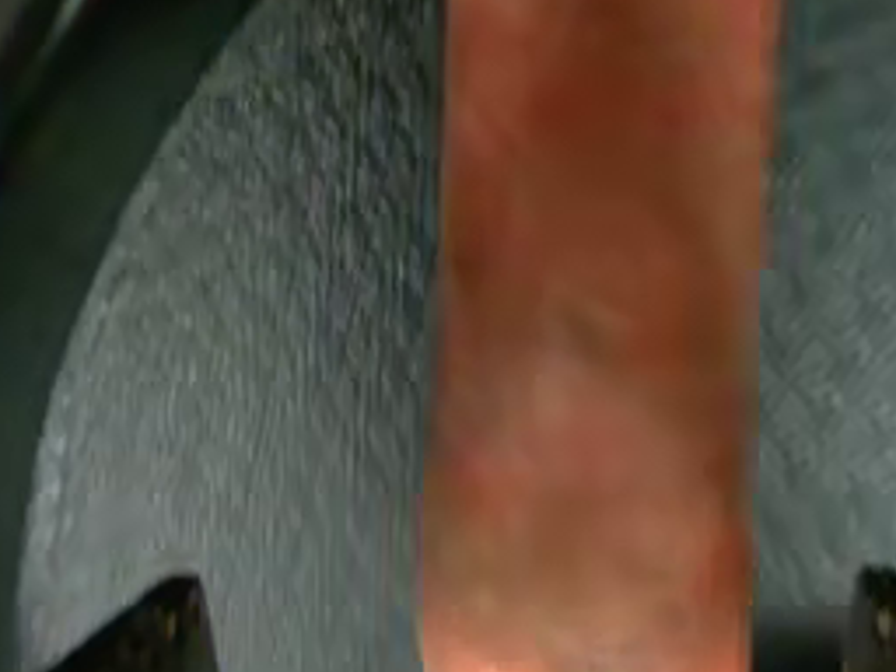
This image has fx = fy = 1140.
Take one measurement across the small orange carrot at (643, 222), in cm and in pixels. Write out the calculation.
Real span ~ 2.2 cm
Edges: (441, 209), (762, 230)
Span in the image = sqrt((762 - 441)**2 + (230 - 209)**2) = 322 px
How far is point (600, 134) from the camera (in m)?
0.071
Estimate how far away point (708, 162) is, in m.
0.073
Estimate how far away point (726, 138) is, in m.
0.074
